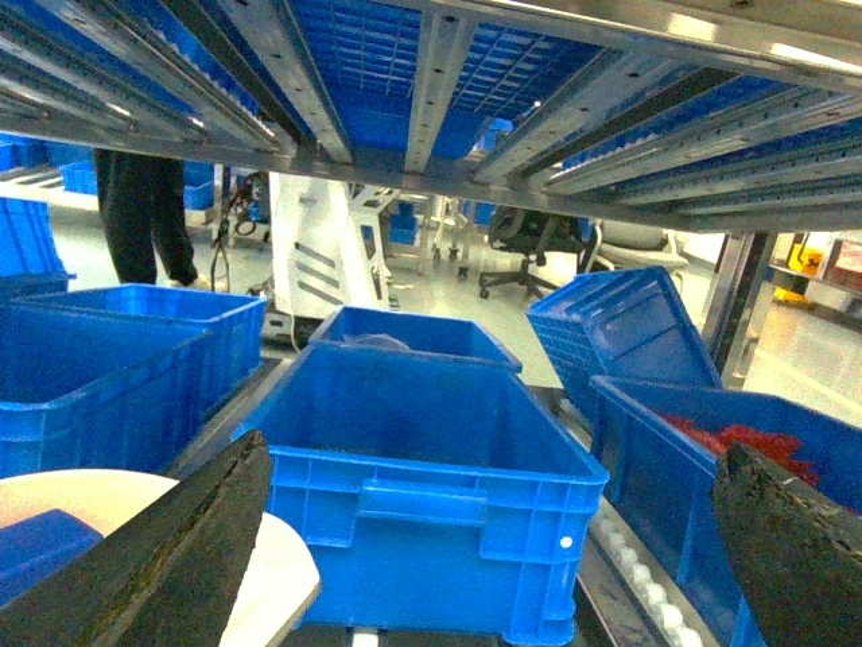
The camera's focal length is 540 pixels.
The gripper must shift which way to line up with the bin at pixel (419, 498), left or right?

Left.

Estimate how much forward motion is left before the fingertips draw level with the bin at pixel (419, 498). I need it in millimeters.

~229 mm.

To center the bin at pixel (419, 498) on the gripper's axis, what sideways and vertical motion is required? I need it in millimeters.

30 mm left and 258 mm down.

